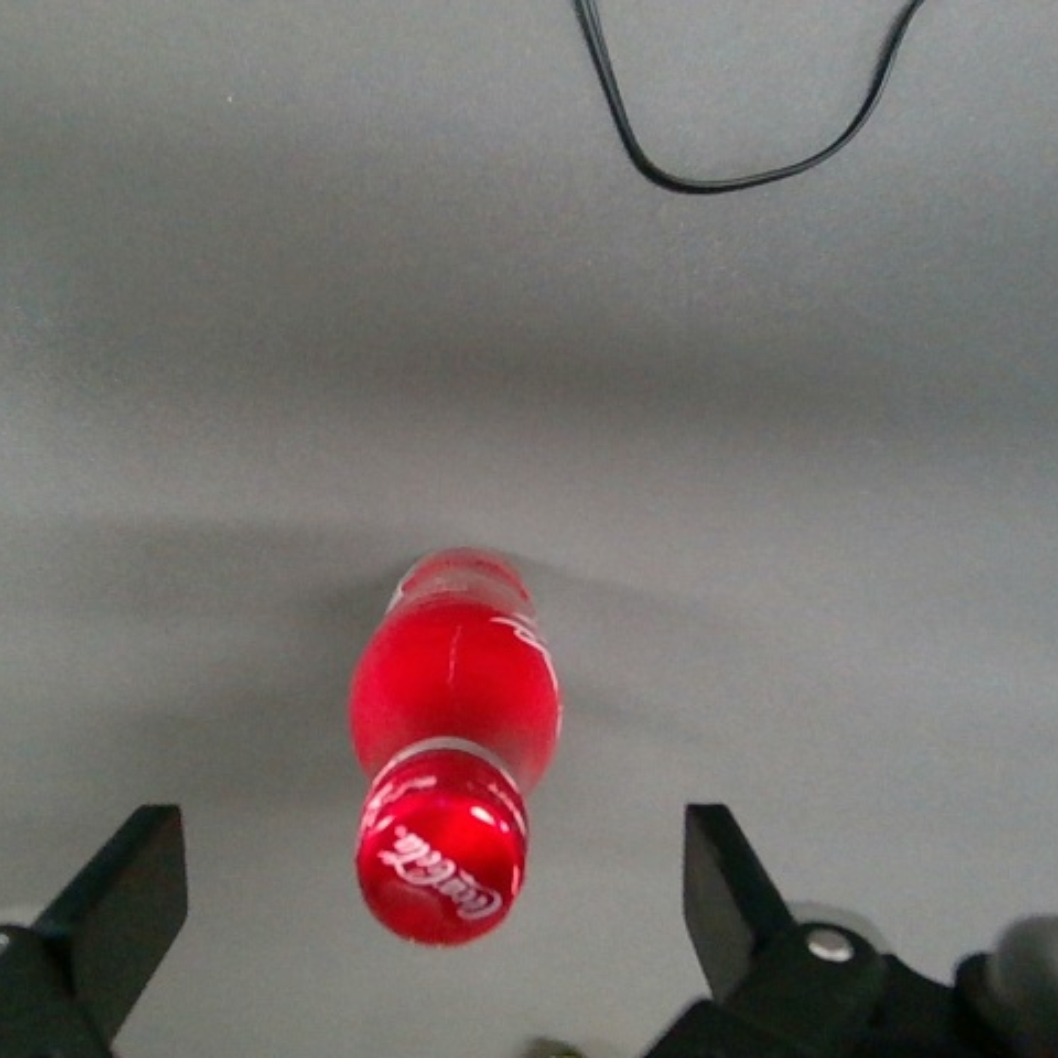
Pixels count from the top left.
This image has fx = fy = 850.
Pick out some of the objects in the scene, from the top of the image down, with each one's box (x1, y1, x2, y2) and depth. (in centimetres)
black cable: [573, 0, 926, 194], 29.0 cm
red coca-cola bottle: [350, 549, 560, 946], 17.0 cm

